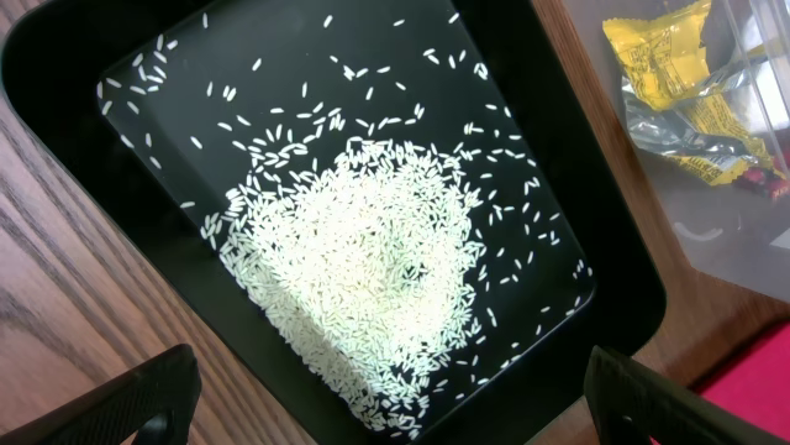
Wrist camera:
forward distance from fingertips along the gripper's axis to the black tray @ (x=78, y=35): 0.090 meters
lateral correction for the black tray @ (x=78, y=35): Left
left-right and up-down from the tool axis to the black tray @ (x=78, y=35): 0.115 meters to the left and 0.070 meters up
